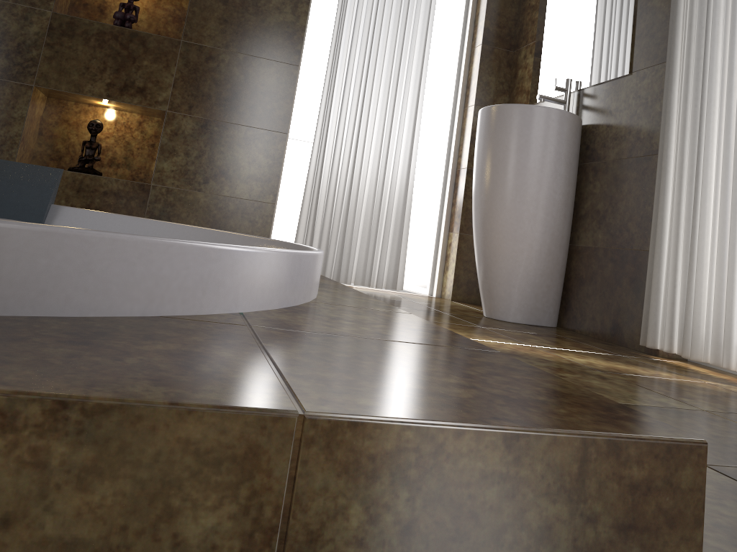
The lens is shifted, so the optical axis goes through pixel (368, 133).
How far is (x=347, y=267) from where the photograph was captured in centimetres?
307

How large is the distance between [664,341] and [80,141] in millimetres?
2720

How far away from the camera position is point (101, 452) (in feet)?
1.22

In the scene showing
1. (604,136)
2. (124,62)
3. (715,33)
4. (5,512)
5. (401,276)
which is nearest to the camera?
(5,512)

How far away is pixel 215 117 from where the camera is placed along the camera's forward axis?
3043 millimetres

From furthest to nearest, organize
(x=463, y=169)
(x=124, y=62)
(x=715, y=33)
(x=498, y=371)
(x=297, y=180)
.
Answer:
1. (x=297, y=180)
2. (x=463, y=169)
3. (x=124, y=62)
4. (x=715, y=33)
5. (x=498, y=371)

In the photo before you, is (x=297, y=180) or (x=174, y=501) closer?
(x=174, y=501)

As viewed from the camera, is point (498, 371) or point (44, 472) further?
point (498, 371)

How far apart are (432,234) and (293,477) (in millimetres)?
3220

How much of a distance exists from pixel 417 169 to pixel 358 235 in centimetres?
85

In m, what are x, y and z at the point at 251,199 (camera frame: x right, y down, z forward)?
(-0.57, 0.33, 3.04)

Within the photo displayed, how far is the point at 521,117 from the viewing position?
2.61m

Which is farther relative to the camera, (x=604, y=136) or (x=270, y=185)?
(x=270, y=185)

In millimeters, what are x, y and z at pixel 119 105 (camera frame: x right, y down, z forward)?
(-1205, -135, 3013)

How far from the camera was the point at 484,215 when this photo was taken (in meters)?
2.64

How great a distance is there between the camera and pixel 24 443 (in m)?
0.36

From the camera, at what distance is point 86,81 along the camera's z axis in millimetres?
2896

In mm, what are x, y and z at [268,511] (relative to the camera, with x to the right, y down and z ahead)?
(-64, 241, 396)

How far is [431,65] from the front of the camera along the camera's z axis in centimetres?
399

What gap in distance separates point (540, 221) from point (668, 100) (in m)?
0.68

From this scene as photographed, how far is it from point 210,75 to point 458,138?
142cm

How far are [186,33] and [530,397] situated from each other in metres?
2.80

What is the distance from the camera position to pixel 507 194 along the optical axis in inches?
101
